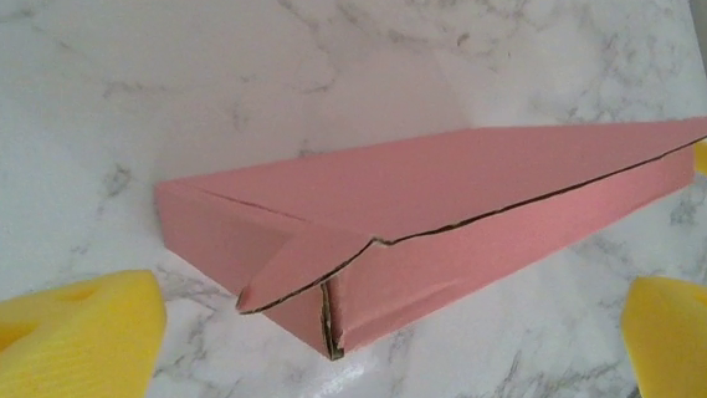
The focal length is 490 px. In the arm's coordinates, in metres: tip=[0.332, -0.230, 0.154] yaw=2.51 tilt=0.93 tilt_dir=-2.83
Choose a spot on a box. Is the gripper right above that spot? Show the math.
Box: at (428, 207)
Going straight down, the gripper lands at: (354, 293)
Offset right in the picture ≈ 0.017 m
Offset up in the picture ≈ 0.019 m
Picture right, in the arm's axes = (cos(yaw), sin(yaw)) = (cos(2.51), sin(2.51)) = (-0.807, 0.590)
Picture up, in the arm's axes = (-sin(yaw), cos(yaw)) = (-0.590, -0.807)
Move = offset right × picture right + offset up × picture up = 0.017 × (-0.807, 0.590) + 0.019 × (-0.590, -0.807) = (-0.025, -0.005) m
New position = tip + move = (0.332, -0.230) + (-0.025, -0.005) = (0.307, -0.235) m
Length of the move = √((-0.025)² + (-0.005)²) = 0.025 m
Lined up (within 0.02 m)? 0.025 ≥ 0.02, so no
